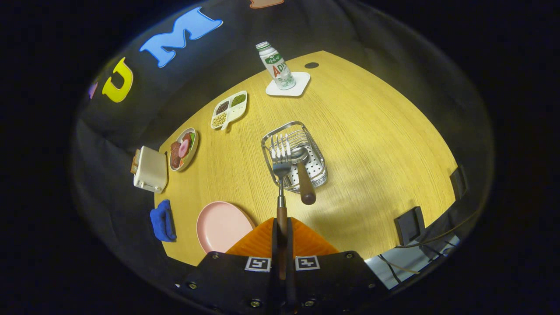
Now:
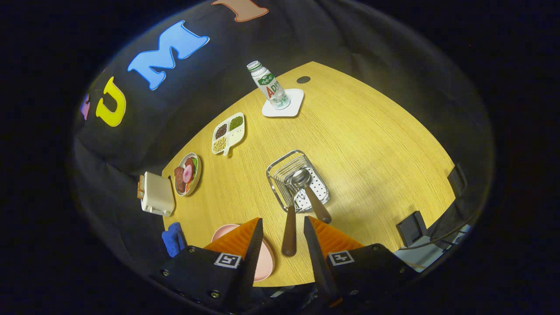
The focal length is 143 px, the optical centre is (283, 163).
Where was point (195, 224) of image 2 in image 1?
[184, 201]
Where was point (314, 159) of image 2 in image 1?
[314, 138]
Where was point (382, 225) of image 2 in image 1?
[379, 217]
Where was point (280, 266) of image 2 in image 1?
hidden
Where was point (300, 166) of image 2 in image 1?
[299, 143]
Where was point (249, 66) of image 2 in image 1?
[258, 46]
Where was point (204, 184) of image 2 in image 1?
[198, 159]
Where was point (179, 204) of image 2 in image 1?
[171, 179]
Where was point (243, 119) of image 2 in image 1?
[245, 96]
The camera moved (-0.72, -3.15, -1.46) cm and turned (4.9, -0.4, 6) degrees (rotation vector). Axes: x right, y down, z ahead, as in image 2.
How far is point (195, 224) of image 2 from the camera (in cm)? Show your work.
Match in image 1: (184, 201)
Lens distortion: too large to triangulate
Depth ~ 39.8 cm
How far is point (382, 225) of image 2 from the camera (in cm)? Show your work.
Match in image 1: (379, 217)
Lens distortion: too large to triangulate
Depth ~ 20.1 cm
